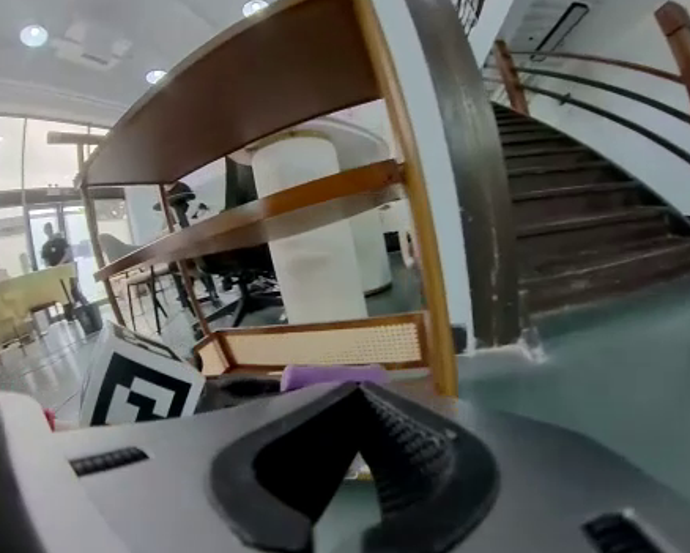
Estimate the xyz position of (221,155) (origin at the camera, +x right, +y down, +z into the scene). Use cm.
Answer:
(-29.3, -28.1, 49.0)

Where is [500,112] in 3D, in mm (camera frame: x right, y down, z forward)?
(1651, -1760, 1939)

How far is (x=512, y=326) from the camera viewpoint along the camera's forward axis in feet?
1.797

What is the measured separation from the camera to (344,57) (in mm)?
249

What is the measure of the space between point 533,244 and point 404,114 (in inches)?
35.54

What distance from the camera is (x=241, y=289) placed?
1.222 m

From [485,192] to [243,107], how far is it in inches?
21.32

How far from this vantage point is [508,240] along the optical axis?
508 millimetres

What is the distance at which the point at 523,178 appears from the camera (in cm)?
104.5

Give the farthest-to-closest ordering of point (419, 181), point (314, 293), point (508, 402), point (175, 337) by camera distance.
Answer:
point (175, 337)
point (314, 293)
point (508, 402)
point (419, 181)

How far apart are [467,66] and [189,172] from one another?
766 mm

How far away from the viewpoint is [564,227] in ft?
2.351

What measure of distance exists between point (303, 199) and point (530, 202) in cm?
118.9

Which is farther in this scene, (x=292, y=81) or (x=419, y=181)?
(x=292, y=81)

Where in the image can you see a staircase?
[594,230]

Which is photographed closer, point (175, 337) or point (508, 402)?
point (508, 402)

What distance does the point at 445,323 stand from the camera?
225mm

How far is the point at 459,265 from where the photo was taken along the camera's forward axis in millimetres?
567

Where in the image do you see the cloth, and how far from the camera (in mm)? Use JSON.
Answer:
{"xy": [339, 374], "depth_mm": 235}
